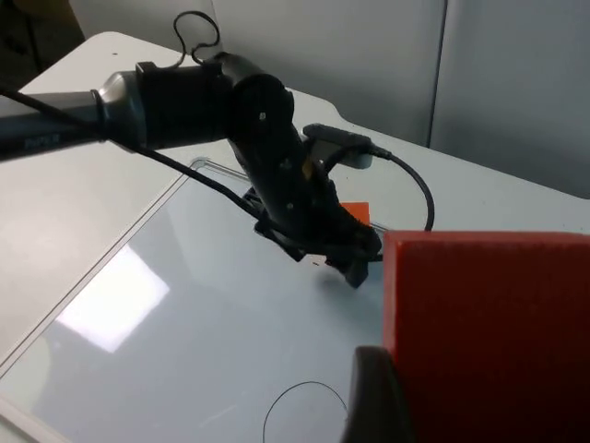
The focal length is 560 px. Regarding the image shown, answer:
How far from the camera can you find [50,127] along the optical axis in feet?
1.185

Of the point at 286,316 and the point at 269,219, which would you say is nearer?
the point at 269,219

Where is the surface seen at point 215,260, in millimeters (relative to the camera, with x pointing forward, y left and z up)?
(673, 95, -27)

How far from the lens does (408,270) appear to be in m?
0.102

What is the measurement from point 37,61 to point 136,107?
6.348 feet

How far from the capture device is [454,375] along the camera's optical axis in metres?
0.103

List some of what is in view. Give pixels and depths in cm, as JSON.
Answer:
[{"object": "red cube", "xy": [488, 337], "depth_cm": 10.1}]

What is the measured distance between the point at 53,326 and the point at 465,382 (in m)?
0.617

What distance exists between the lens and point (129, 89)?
1.231 feet

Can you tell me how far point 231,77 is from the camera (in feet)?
1.325

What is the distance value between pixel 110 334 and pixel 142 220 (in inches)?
6.59

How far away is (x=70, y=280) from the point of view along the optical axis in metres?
0.676

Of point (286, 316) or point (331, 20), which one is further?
point (331, 20)

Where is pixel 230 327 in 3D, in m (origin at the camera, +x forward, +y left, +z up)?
(0.612, 0.069, -0.097)

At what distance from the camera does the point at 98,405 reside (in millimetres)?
570

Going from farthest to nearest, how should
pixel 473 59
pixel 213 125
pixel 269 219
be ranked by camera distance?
pixel 473 59
pixel 269 219
pixel 213 125

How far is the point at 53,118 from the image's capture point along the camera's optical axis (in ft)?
1.188

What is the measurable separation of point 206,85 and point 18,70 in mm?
2013
